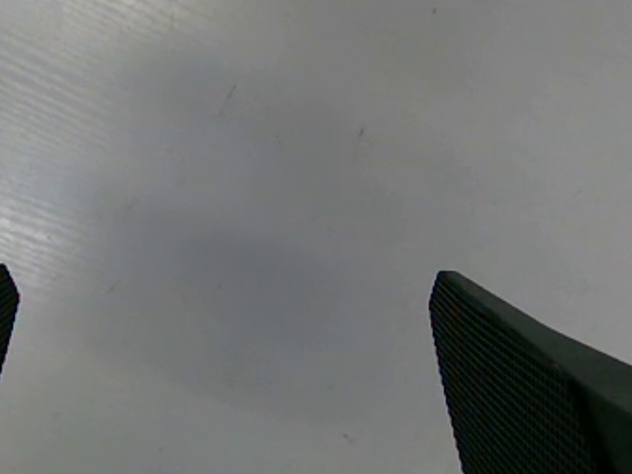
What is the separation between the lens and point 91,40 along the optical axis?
308 mm

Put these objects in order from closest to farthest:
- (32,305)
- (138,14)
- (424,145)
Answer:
1. (138,14)
2. (32,305)
3. (424,145)

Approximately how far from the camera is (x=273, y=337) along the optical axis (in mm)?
362

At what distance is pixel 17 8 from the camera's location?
0.977 ft

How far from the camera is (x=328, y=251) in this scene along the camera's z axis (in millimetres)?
357

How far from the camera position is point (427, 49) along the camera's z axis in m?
0.34

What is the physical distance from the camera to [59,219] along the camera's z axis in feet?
1.06

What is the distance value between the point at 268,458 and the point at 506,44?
0.768 feet

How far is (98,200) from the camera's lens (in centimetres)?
32.6

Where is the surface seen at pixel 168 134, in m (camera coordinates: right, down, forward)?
(-0.067, -0.046, 0.326)

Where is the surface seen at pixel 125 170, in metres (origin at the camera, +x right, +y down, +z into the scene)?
(-0.086, -0.030, 0.326)

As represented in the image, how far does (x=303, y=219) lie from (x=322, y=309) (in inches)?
1.84

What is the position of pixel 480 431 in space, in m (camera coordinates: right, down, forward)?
(0.026, 0.031, 0.124)

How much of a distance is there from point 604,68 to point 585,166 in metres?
0.05

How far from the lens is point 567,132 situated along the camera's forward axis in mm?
368

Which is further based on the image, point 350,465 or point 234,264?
point 350,465

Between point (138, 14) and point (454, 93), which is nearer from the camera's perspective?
point (138, 14)

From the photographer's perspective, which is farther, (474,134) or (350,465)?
(350,465)

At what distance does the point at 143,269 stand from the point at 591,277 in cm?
22.7

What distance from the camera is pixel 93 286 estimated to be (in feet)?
1.10

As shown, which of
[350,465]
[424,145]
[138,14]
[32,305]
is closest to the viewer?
[138,14]

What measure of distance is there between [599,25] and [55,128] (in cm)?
25.9

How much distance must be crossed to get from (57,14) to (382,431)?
0.26 metres
